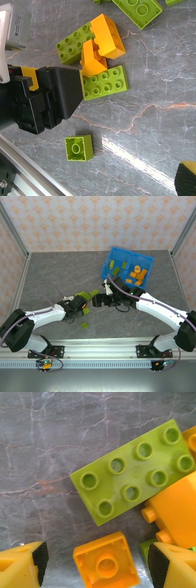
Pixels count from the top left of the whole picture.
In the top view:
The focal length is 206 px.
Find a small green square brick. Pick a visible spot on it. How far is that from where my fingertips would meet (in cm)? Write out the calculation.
Where the fingertips would meet: pixel (86, 170), depth ≈ 9.3 cm
Small green square brick: pixel (79, 148), depth ≈ 27.2 cm
Ahead = object depth − fingertip depth = 27.2 − 9.3 = 17.9 cm
Right of the fingertips ≈ -0.9 cm
Down from the fingertips ≈ 3.8 cm
Total distance = √(ahead² + right² + down²) = √(17.9² + (-0.9)² + 3.8²) = 18.3 cm
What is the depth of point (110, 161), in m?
0.270
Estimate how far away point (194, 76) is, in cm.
21.8
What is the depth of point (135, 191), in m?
0.251
